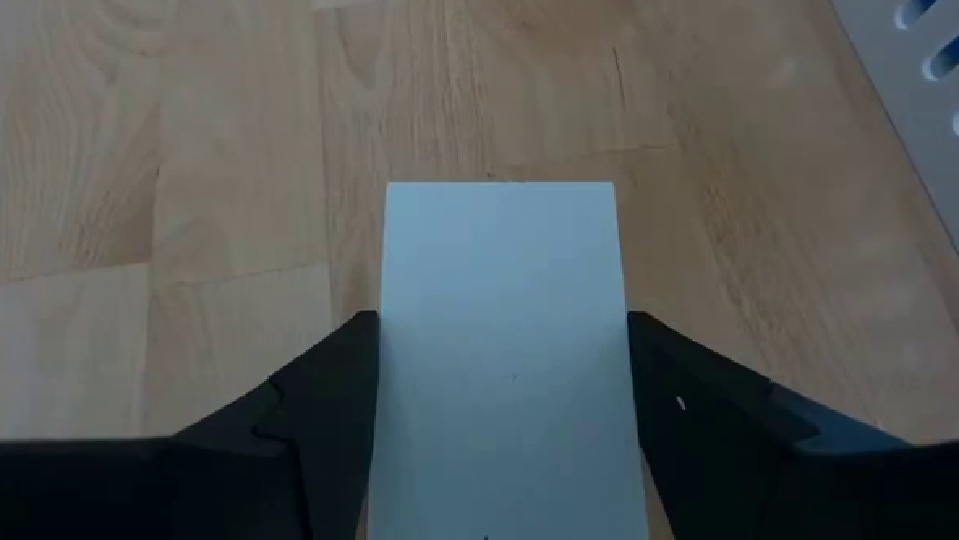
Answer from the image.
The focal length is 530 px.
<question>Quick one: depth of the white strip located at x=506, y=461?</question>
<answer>About 9.2 cm.</answer>
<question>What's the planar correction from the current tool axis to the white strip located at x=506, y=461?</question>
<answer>Right: 0.0 cm, down: 1.1 cm.</answer>
